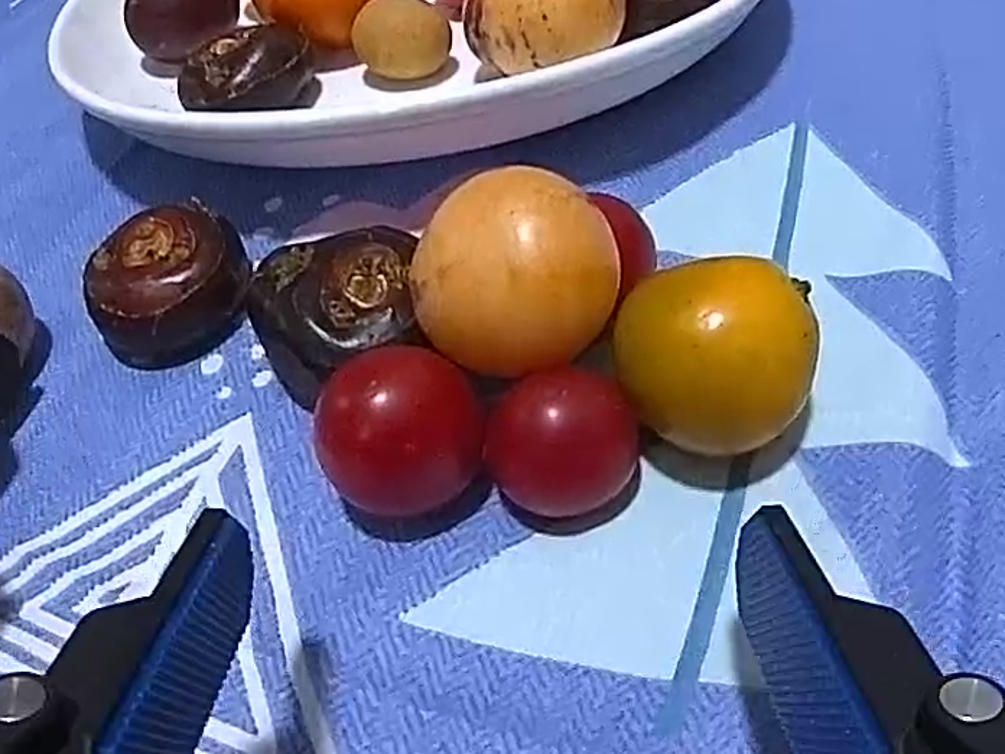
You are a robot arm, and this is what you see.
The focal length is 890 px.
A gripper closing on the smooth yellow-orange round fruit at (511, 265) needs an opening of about 3.6 centimeters.
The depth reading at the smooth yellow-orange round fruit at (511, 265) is 15.1 centimeters.
